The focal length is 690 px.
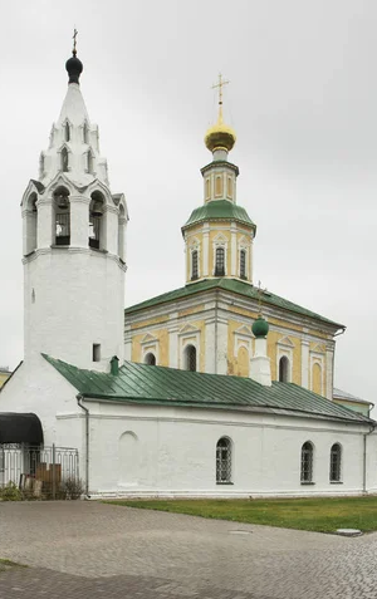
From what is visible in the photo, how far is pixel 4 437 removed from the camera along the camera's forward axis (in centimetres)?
2037

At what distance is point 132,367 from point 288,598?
18485 millimetres

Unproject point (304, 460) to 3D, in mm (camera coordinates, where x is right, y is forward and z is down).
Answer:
(4666, 27445, 6458)

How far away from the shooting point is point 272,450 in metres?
25.4

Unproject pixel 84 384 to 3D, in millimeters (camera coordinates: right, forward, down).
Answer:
(-3210, 21169, 2647)

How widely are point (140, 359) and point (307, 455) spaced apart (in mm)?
14652

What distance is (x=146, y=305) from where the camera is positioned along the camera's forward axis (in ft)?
129

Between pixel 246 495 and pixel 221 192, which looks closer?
pixel 246 495

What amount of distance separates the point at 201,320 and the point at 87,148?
13.6 m

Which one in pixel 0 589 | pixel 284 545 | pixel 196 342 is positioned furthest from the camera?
pixel 196 342

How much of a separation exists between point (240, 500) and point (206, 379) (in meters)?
5.88

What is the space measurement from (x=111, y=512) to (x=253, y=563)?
22.3 feet

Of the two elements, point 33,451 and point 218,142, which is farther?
point 218,142

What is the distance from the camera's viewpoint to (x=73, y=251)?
2392cm

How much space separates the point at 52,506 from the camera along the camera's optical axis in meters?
16.3

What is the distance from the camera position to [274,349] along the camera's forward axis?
127 ft

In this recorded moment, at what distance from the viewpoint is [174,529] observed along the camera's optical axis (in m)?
12.5

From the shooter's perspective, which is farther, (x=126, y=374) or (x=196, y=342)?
(x=196, y=342)

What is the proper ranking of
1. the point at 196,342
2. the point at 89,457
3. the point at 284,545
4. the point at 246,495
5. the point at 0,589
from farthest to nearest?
1. the point at 196,342
2. the point at 246,495
3. the point at 89,457
4. the point at 284,545
5. the point at 0,589

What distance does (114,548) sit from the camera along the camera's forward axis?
33.0 ft

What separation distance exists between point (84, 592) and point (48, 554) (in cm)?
239

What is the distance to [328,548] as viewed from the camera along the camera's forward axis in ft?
35.7

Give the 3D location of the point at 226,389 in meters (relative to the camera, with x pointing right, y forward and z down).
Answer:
(1.49, 26.53, 3.51)
